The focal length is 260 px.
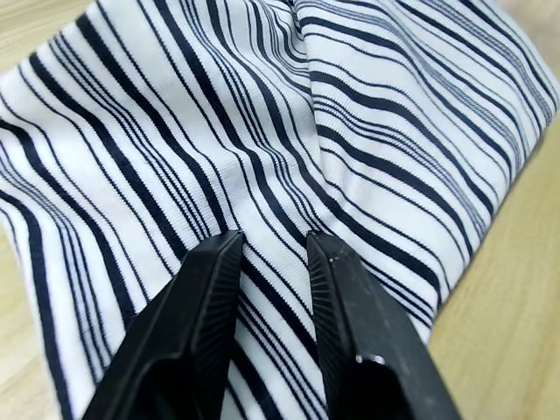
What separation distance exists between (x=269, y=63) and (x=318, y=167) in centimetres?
5.6

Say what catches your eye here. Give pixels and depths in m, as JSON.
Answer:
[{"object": "striped cloth", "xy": [219, 113], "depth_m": 0.108}]

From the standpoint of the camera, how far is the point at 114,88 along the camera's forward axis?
0.097m

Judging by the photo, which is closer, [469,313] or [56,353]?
[56,353]

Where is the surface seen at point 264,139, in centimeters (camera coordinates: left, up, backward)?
(0.8, 3.6, -11.2)

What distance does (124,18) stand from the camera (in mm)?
91

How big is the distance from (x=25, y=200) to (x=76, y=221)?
0.020 metres

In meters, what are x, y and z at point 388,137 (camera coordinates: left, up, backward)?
(-0.046, 0.038, -0.115)

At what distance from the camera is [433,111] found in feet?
0.402

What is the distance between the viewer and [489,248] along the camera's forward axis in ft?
0.390

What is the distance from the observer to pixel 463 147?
0.119 meters

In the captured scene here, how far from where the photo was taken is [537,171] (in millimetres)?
142

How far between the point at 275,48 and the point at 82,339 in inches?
5.49

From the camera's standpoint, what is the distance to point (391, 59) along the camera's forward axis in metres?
0.127

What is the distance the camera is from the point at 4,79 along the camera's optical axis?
0.288ft

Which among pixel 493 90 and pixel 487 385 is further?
pixel 493 90

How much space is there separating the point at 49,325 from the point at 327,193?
102 mm
